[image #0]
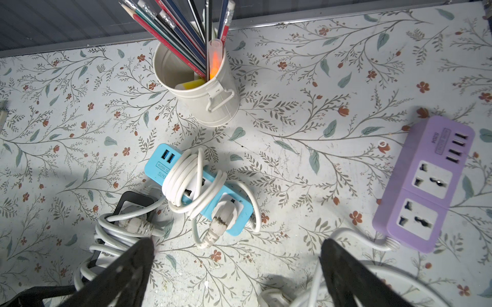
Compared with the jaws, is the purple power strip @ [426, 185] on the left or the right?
right
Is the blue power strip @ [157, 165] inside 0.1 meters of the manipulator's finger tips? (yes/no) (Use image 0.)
no
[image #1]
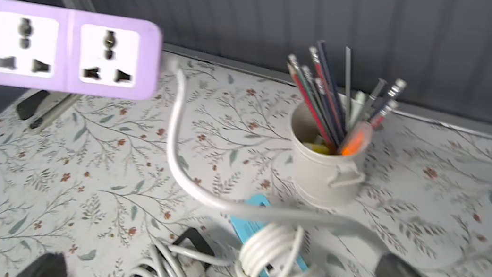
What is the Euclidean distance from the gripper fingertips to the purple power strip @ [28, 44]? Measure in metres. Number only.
0.171
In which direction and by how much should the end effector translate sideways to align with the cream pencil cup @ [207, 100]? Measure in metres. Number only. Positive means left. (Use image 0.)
0.041
